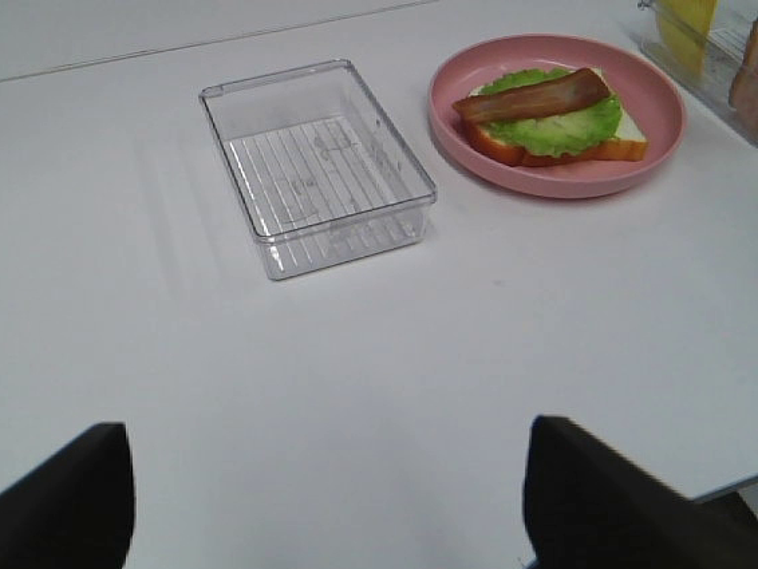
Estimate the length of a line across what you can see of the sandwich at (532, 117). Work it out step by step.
Physical size ≈ 12.9 cm
Opposite edges: (463, 122), (625, 111)
Apparent size = √((625 - 463)² + (122 - 111)²) = 162 px
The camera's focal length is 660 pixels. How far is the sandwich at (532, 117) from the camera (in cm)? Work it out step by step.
Distance = focal length × physical size / apparent size = 660 × 12.9 / 162 = 52.6 cm
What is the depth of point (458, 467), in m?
0.38
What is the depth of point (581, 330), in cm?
44.1
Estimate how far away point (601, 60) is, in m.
0.61
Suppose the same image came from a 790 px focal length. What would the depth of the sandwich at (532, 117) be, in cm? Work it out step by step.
Distance = focal length × physical size / apparent size = 790 × 12.9 / 162 = 62.9 cm
